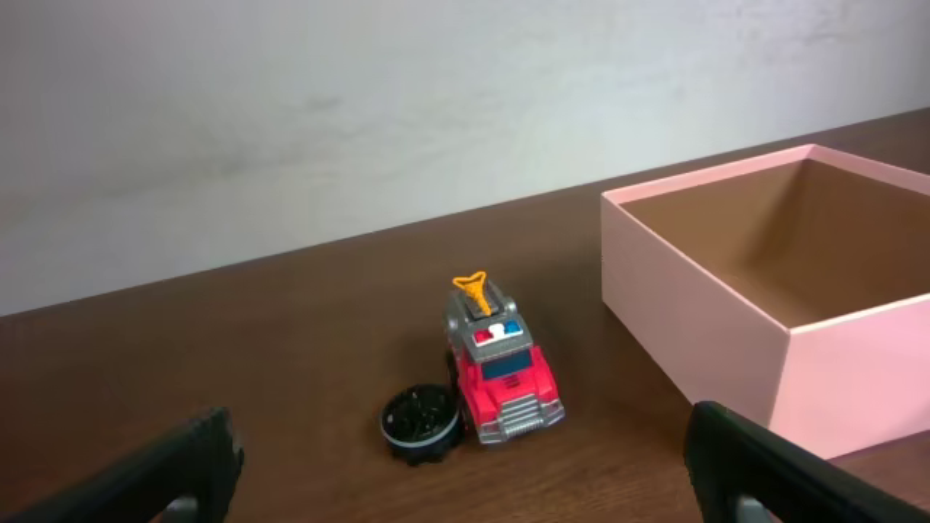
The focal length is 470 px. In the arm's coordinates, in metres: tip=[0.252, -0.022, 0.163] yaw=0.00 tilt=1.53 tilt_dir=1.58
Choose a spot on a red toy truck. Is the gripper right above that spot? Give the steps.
Red toy truck: pixel (496, 369)
Spot straight below the gripper: below the picture
Error right in the picture ≈ 0.000 m
Error up in the picture ≈ 0.152 m
Picture right, in the arm's axes = (cos(yaw), sin(yaw)) = (cos(0.00), sin(0.00)) = (1.000, 0.000)
Picture up, in the arm's axes = (-sin(yaw), cos(yaw)) = (0.000, 1.000)
Move = error right · picture right + error up · picture up = 0.000 · (1.000, 0.000) + 0.152 · (0.000, 1.000) = (0.000, 0.152) m
New position = tip + move = (0.252, -0.022) + (0.000, 0.152) = (0.252, 0.130) m
Length of the move = √(0.000² + 0.152²) = 0.152 m
Lined up (within 0.02 m)? 0.152 ≥ 0.02, so no
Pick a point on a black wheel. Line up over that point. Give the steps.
Black wheel: pixel (422, 422)
Spot straight below the gripper: below the picture
Error right in the picture ≈ -0.053 m
Error up in the picture ≈ 0.149 m
Picture right, in the arm's axes = (cos(yaw), sin(yaw)) = (cos(0.00), sin(0.00)) = (1.000, 0.000)
Picture up, in the arm's axes = (-sin(yaw), cos(yaw)) = (0.000, 1.000)
Move = error right · picture right + error up · picture up = -0.053 · (1.000, 0.000) + 0.149 · (0.000, 1.000) = (-0.053, 0.149) m
New position = tip + move = (0.252, -0.022) + (-0.053, 0.149) = (0.199, 0.127) m
Length of the move = √((-0.053)² + 0.149²) = 0.158 m
Lined up already (within 0.02 m)? 0.158 ≥ 0.02, so no
